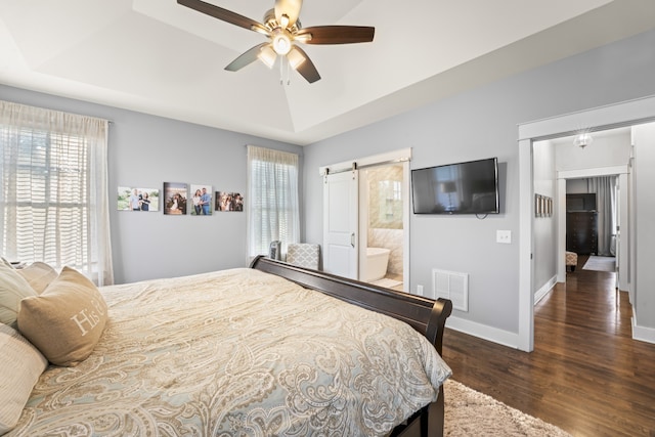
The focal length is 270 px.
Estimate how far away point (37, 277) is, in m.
1.56
